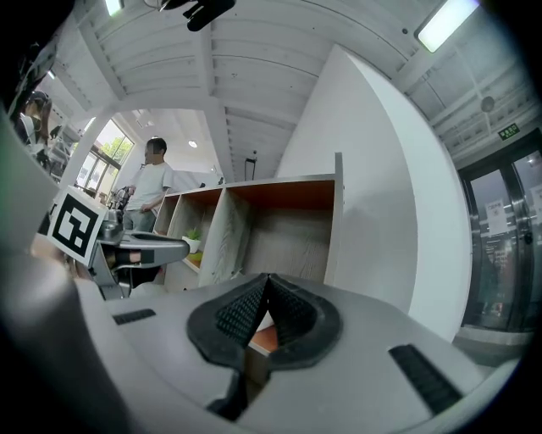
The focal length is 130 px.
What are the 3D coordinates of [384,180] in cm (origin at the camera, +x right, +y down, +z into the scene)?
(24.3, -6.7, 21.4)

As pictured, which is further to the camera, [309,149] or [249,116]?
[249,116]

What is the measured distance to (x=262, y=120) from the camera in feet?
5.67

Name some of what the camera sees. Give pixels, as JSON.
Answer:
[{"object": "person", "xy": [153, 181]}]

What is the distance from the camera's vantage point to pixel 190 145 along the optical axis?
456.2 cm

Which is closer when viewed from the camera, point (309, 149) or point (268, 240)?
point (268, 240)

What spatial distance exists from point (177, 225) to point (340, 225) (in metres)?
0.56

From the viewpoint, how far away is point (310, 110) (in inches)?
40.13

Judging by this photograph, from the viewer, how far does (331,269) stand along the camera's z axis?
0.14 m

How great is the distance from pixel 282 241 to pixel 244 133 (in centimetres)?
232.4

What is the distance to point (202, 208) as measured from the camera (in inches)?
21.29

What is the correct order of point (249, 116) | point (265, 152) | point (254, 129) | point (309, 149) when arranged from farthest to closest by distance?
1. point (265, 152)
2. point (254, 129)
3. point (249, 116)
4. point (309, 149)

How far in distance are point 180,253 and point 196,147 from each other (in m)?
6.30

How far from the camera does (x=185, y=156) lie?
4.65m

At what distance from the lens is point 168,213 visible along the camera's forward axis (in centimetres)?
63.8

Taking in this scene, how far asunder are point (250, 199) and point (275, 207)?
0.07 m

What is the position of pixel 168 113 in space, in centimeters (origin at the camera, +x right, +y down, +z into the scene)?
(-346.3, -336.5, 295.2)

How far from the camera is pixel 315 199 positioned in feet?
0.82
